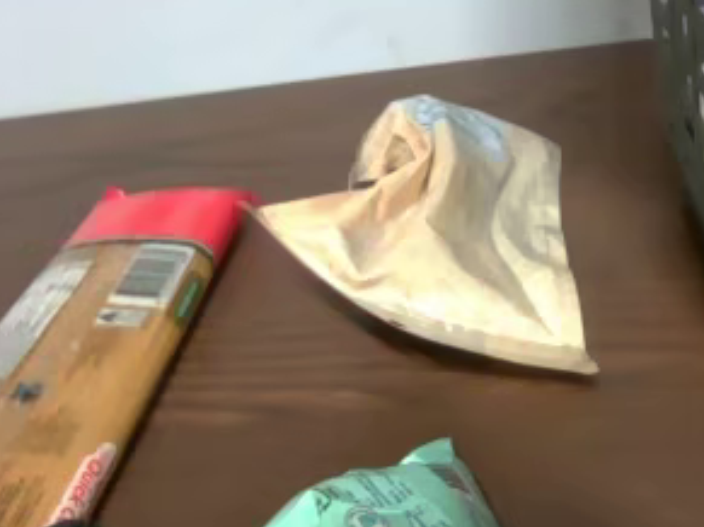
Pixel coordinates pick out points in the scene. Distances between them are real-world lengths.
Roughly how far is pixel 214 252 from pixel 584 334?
0.198 meters

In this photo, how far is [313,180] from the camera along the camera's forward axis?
50.4 centimetres

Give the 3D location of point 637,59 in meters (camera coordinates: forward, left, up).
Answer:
(0.557, -0.210, 0.151)

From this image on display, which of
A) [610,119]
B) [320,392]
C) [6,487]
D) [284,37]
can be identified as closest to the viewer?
[6,487]

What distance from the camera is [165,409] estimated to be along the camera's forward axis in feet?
1.193

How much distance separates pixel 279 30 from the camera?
617 millimetres

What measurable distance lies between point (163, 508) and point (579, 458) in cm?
16.3

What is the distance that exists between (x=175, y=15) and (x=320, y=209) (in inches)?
13.12

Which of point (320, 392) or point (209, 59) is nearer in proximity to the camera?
point (320, 392)

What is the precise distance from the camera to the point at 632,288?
35.9 centimetres

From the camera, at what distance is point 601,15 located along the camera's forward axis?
0.578 m

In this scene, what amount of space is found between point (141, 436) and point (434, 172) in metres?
0.175

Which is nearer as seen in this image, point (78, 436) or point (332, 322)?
point (78, 436)

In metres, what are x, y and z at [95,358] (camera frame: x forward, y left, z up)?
(0.362, 0.108, -0.042)

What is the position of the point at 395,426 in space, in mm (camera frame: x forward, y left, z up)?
(325, -19, -67)

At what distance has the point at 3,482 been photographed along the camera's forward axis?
1.028 ft

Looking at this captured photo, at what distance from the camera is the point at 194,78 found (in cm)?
64.8

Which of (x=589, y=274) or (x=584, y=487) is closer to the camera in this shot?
(x=584, y=487)

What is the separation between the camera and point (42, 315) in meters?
0.391

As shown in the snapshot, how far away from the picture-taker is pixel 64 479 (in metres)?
0.314

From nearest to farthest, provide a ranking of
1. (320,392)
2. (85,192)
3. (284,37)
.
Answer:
(320,392) → (85,192) → (284,37)

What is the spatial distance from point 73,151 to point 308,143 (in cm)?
18.0

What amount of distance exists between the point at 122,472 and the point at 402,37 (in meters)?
0.396
